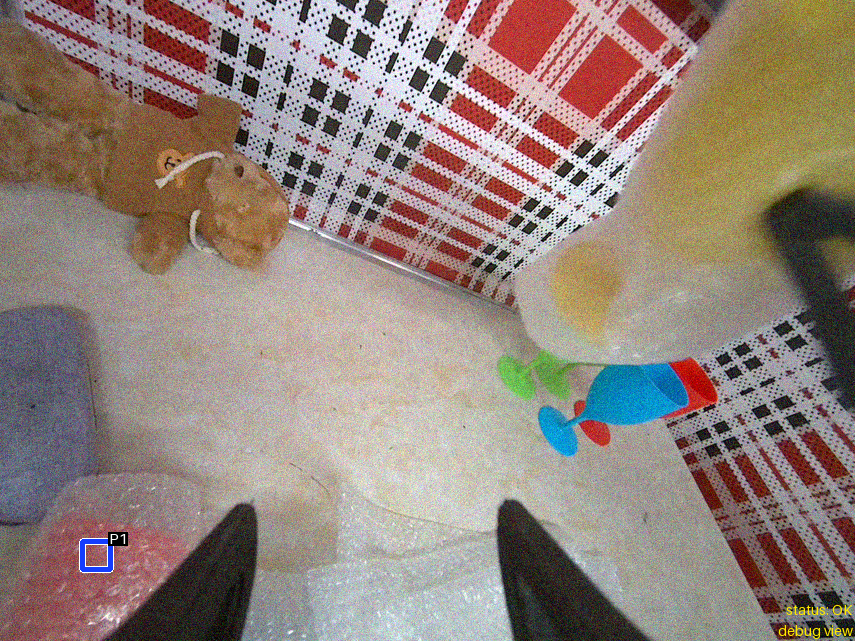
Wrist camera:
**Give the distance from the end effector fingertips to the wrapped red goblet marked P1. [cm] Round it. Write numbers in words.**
Nineteen centimetres.

